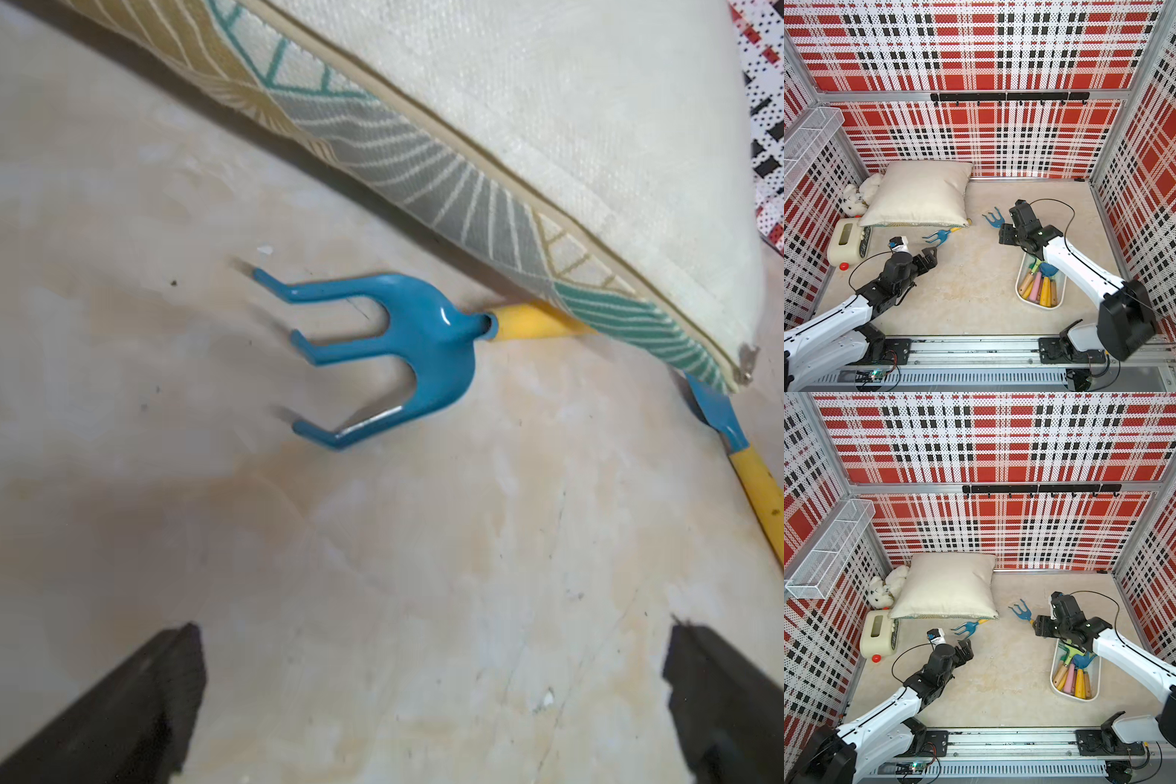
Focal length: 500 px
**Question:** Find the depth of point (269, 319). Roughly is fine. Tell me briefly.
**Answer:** Its depth is about 218 millimetres.

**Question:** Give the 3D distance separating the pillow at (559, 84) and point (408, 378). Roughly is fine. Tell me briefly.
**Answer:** Just about 130 millimetres.

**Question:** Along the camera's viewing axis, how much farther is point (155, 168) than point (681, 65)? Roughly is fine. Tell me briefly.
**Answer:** 60 millimetres more distance.

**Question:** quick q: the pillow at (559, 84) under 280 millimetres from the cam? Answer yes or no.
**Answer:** Yes.

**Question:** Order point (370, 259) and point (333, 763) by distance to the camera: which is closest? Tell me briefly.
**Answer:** Point (333, 763) is nearer the lens.

